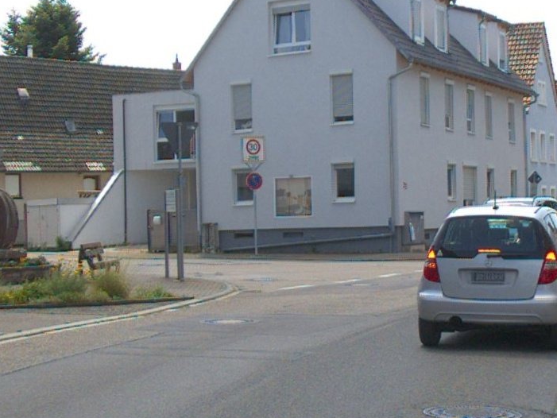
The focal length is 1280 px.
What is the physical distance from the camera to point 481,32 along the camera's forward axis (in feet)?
178

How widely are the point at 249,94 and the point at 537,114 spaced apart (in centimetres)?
1965

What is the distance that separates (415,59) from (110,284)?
24.9 metres

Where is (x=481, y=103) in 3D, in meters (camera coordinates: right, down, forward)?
(8.45, -4.17, 53.11)

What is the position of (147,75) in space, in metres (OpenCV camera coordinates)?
(-7.45, -7.24, 73.34)

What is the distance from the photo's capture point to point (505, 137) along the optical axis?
5604 cm

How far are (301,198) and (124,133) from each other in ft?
47.3

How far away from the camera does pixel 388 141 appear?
4456 centimetres

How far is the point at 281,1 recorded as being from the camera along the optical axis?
1860 inches

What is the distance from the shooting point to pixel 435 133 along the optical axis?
47.8 meters

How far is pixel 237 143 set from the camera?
158ft

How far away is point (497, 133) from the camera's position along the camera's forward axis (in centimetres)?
5493

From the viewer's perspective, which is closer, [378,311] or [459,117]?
[378,311]

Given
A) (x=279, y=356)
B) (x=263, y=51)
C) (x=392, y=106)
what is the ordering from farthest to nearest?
(x=263, y=51), (x=392, y=106), (x=279, y=356)

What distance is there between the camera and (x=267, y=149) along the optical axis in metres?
45.6

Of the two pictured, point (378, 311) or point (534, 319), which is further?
point (378, 311)

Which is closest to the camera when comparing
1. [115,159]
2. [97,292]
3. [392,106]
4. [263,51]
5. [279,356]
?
[279,356]

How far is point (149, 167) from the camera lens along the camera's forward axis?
58052mm

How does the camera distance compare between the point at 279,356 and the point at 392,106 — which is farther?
the point at 392,106

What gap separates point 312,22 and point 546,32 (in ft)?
67.8

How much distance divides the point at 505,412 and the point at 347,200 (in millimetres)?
35430

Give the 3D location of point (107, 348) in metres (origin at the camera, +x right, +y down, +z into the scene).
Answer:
(-1.92, 1.50, 14.56)

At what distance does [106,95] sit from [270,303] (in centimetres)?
5086
